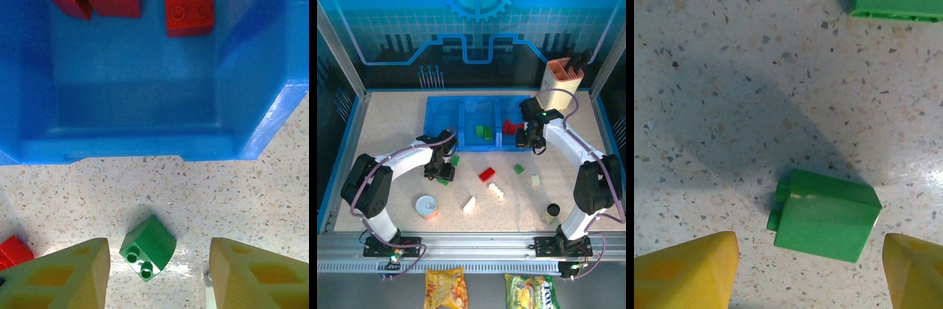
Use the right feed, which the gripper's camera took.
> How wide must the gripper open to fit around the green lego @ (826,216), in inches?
About 1.8 inches across.
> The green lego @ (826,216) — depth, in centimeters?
Around 10.2 centimeters.
